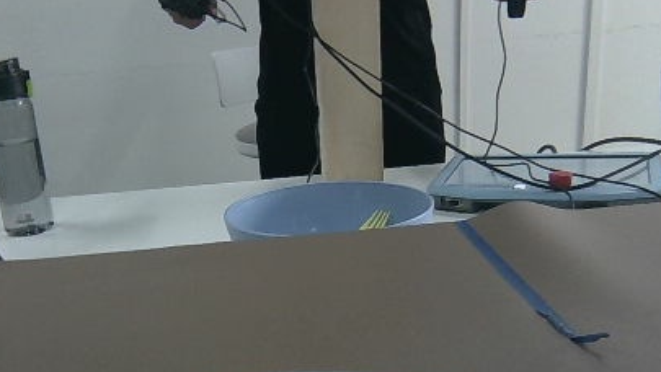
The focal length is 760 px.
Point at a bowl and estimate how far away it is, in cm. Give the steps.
Location: (314, 208)
Opposite edges: (224, 216), (430, 198)
Span in pixels = sqrt((430 - 224)^2 + (216 - 198)^2) = 207 px
Actual span: about 19.7 cm
Depth = focal length * actual span / span in pixels = 760 * 19.7 / 207 = 72.3 cm
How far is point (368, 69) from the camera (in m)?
1.142
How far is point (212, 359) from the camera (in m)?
0.414
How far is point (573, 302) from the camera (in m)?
0.449
